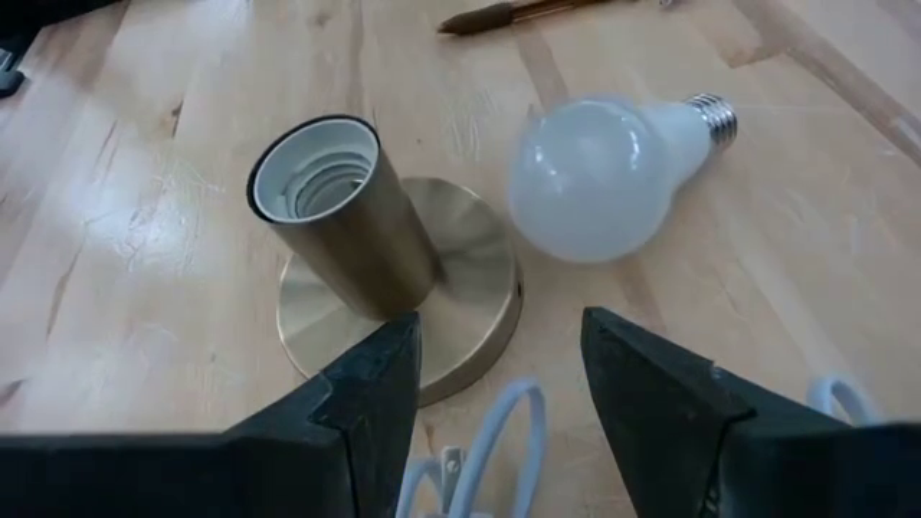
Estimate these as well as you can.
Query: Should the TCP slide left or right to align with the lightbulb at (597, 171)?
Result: right
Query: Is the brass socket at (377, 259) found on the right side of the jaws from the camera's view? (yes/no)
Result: no
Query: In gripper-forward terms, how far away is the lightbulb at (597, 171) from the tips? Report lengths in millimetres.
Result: about 54 mm
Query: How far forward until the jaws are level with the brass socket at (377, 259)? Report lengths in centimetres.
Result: about 3.5 cm
